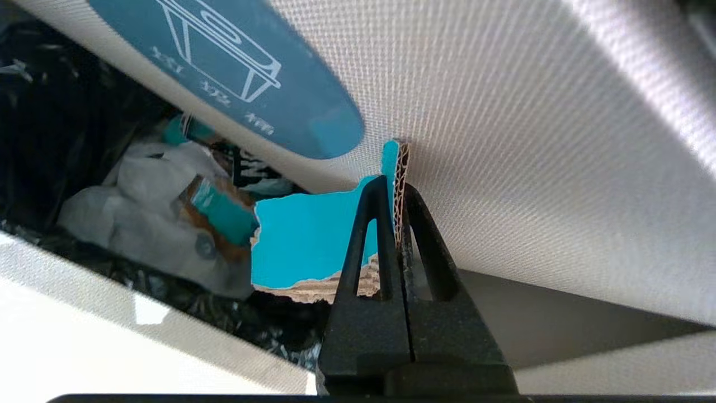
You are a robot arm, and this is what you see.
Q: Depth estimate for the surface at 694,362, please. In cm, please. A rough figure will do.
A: 15
